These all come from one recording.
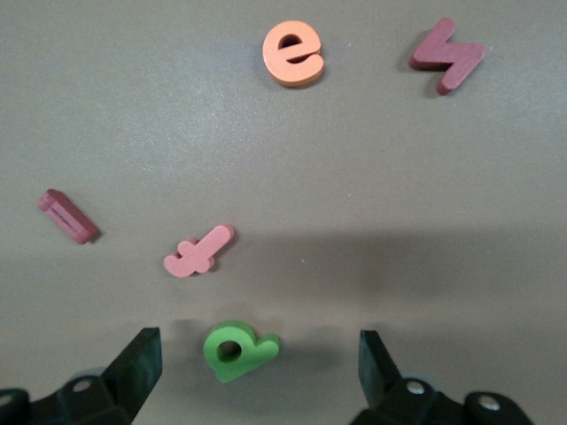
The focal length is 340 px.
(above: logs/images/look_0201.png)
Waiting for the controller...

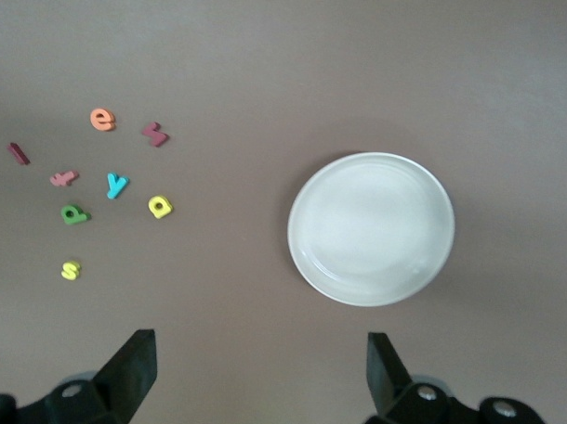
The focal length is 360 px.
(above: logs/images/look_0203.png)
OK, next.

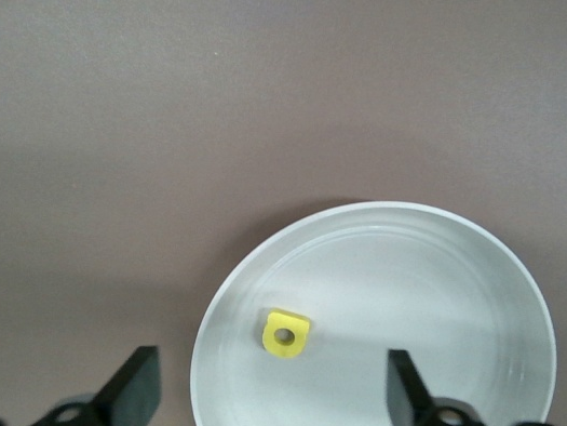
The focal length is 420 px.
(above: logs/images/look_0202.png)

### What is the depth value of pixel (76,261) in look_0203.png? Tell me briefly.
It's 19.8 inches away.

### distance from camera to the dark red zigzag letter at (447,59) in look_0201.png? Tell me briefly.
The dark red zigzag letter at (447,59) in look_0201.png sits about 5.7 inches away.

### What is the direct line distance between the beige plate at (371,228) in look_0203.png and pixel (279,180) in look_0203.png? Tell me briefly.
It comes to 5.1 inches.

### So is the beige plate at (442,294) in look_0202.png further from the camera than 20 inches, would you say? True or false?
False

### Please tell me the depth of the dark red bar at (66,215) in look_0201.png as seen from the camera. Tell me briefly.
Around 6.1 inches.

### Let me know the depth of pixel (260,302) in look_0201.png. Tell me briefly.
The depth is 6.4 inches.

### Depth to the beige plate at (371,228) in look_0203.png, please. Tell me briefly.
Approximately 17.8 inches.

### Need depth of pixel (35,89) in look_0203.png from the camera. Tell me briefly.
It's about 17.2 inches away.

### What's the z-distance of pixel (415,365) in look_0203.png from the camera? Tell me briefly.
19.9 inches, roughly.

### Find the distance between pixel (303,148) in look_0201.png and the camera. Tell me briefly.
6.2 inches.

